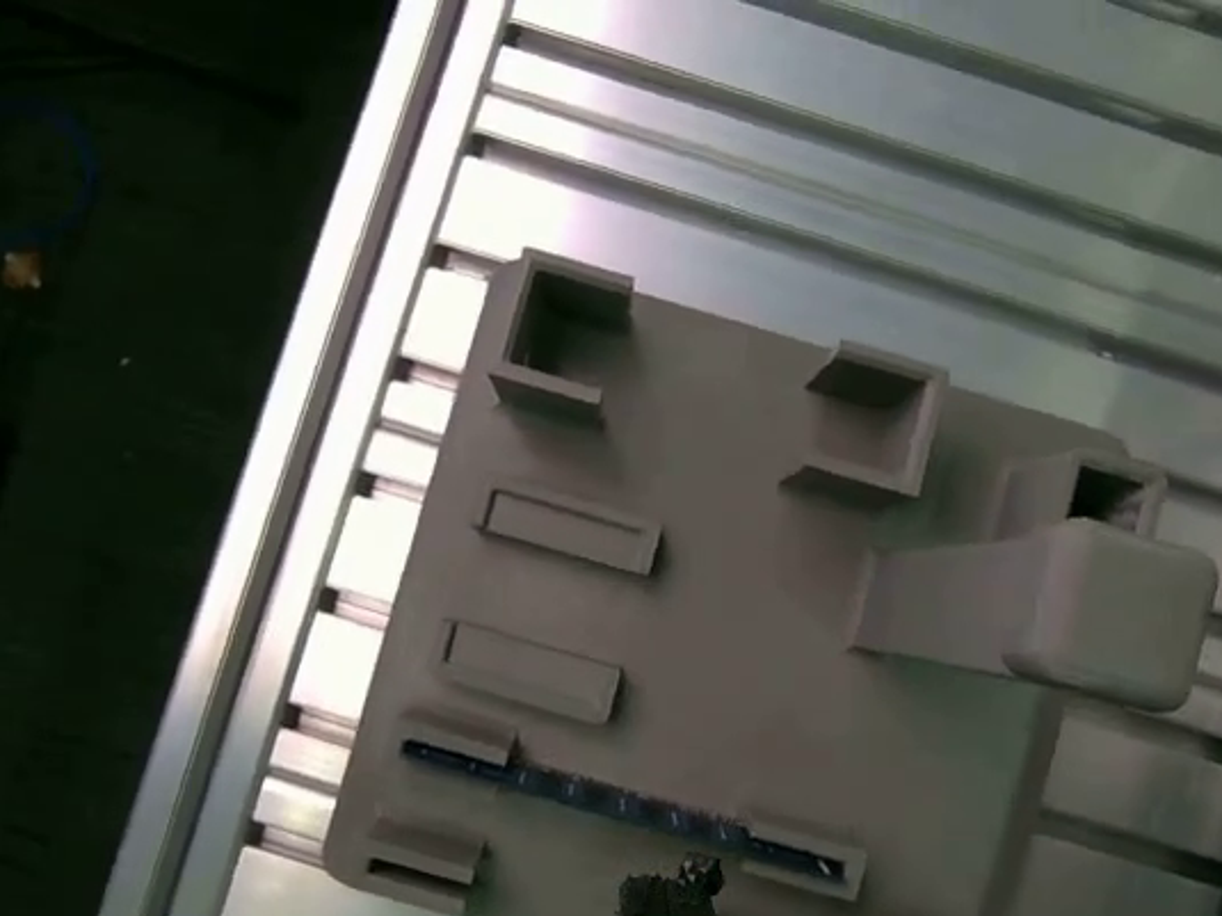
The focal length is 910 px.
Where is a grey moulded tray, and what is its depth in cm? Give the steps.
Position in the image: (757, 595)
Edges: (410, 558), (1033, 739)
Apparent span = √((1033 − 410)² + (739 − 558)²) = 649 px
Physical span ≈ 20.9 cm
Distance = focal length × physical span ÷ apparent span = 910 × 20.9 ÷ 649 = 29.3 cm
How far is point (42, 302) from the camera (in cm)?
109.9
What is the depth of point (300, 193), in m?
1.105
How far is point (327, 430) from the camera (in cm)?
29.9
